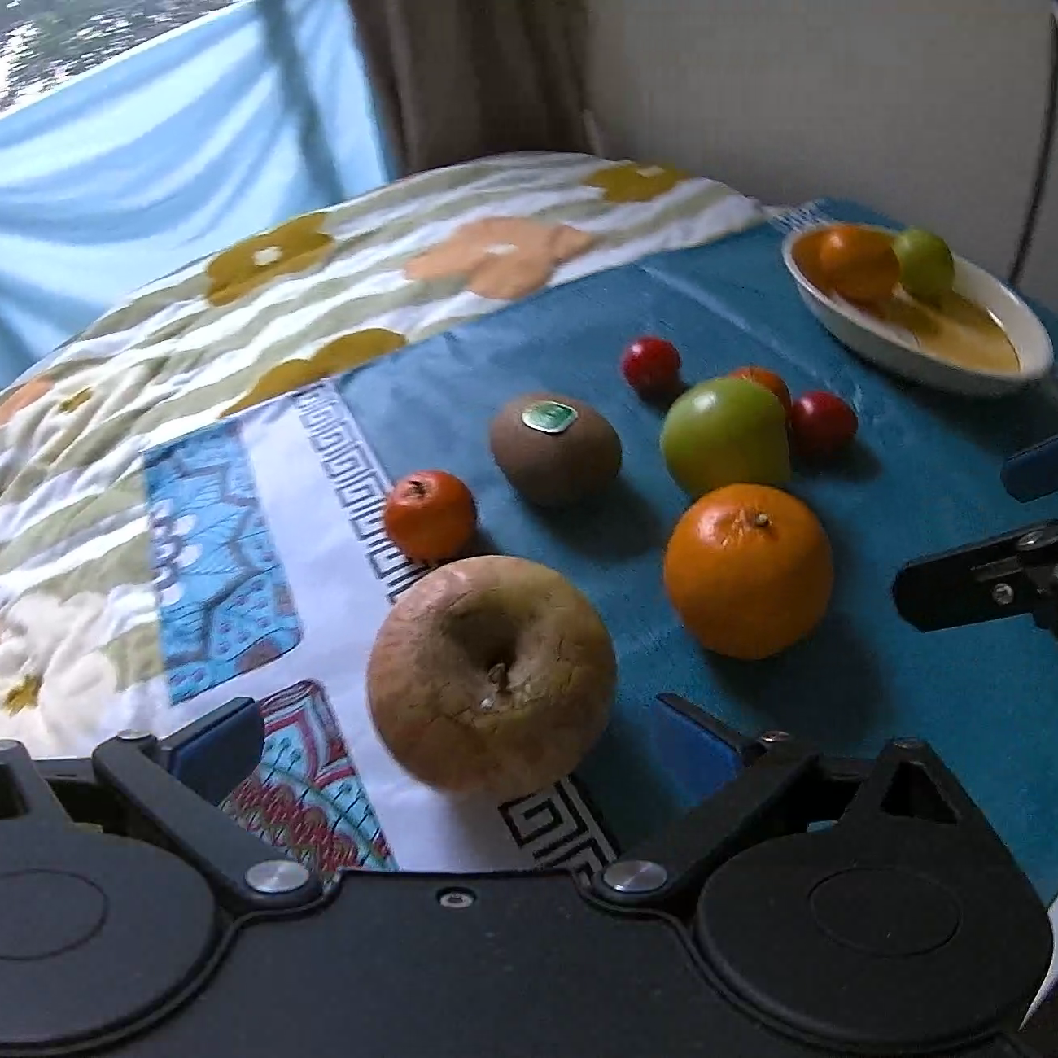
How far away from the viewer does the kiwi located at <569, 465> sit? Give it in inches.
9.4 in
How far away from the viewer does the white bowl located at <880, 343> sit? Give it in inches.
9.9 in
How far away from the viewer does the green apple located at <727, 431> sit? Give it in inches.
8.4 in
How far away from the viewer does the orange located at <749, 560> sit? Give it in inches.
6.8 in
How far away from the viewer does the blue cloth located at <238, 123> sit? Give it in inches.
44.4 in
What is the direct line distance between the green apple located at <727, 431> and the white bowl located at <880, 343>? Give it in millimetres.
147 mm
